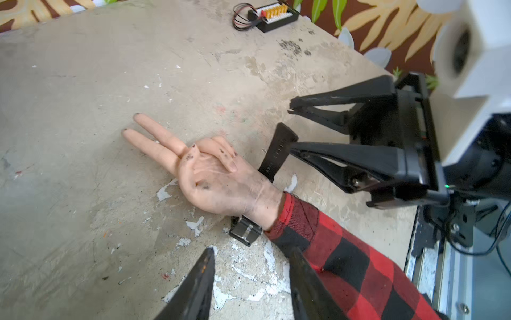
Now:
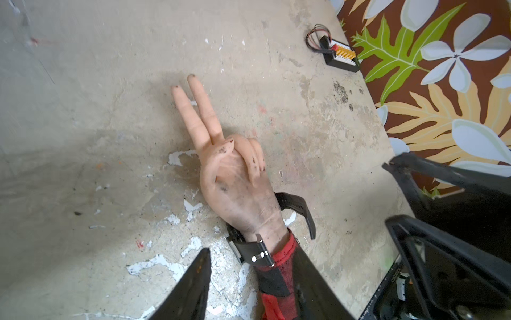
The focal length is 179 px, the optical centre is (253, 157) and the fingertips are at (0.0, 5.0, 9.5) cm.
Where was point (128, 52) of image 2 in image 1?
[88, 136]
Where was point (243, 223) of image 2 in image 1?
[239, 207]
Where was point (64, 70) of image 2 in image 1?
[48, 180]
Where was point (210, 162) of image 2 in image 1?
[183, 172]
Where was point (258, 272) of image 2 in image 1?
[276, 243]
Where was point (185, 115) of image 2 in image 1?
[145, 148]
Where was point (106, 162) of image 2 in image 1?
[109, 228]
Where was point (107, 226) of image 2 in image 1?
[132, 275]
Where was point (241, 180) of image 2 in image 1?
[220, 174]
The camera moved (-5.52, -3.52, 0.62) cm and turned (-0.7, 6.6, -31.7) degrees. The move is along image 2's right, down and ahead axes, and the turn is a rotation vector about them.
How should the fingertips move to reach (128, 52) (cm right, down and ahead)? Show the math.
Same point in image 1: (88, 136)
Lens distortion: small
Without the rotation = (88, 136) rotated by (0.7, -6.6, 31.7) degrees = (88, 32)
Shift in x = 88 - 128 = -40 px
Pixels from centre = 88 - 253 = -165 px
Depth = (focal length · move right - pixels from centre · move ahead) / shift = (179 · (-5.52) - (-165) · 0.62) / (-40) = (-988.08 - (-102.3)) / (-40) = -885.78 / (-40) = 22.1 cm
Right of the camera ≈ -15.4 cm
Down from the camera ≈ -12.2 cm
Offset = (right, down, depth) - fingertips = (-15.4, -12.2, 22.1) - (0.0, 5.0, 9.5) = (-15.4, -17.2, 12.6) cm
Would closing now pinch that exact spot? no
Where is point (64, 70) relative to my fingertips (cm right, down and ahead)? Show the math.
Same point in image 1: (48, 180)
Lens distortion: small
Without the rotation = (48, 180) rotated by (0.7, -6.6, 31.7) degrees = (16, 46)
Shift in x = 16 - 64 = -48 px
Pixels from centre = 16 - 253 = -237 px
Depth = (focal length · move right - pixels from centre · move ahead) / shift = (179 · (-5.52) - (-237) · 0.62) / (-48) = (-988.08 - (-146.94)) / (-48) = -841.14 / (-48) = 17.5 cm
Right of the camera ≈ -18.5 cm
Down from the camera ≈ -8.0 cm
Offset = (right, down, depth) - fingertips = (-18.5, -8.0, 17.5) - (0.0, 5.0, 9.5) = (-18.5, -13.0, 8.0) cm
Would closing now pinch that exact spot? no
